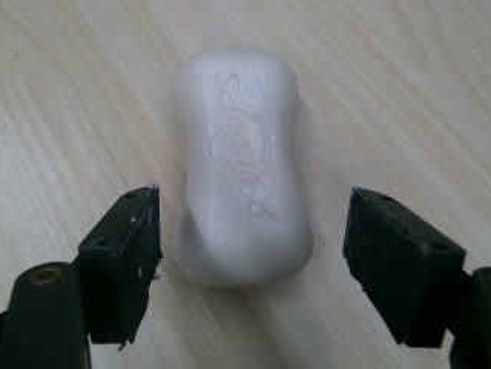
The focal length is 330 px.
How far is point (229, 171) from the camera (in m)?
0.12
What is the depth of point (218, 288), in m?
0.14
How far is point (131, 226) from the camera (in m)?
0.07
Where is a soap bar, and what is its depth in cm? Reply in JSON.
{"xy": [243, 165], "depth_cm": 11.6}
